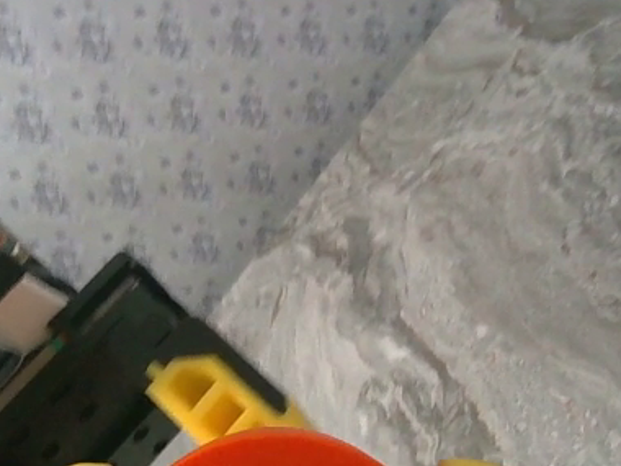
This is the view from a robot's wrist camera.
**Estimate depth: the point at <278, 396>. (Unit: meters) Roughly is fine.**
0.17 m

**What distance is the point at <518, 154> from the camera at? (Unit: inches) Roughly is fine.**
22 in

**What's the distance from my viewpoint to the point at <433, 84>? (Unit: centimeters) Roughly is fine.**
72 cm

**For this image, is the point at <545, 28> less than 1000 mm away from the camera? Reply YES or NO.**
YES

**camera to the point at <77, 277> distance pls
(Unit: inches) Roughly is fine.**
30 in

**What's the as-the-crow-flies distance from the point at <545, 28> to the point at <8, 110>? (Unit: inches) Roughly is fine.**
22 in

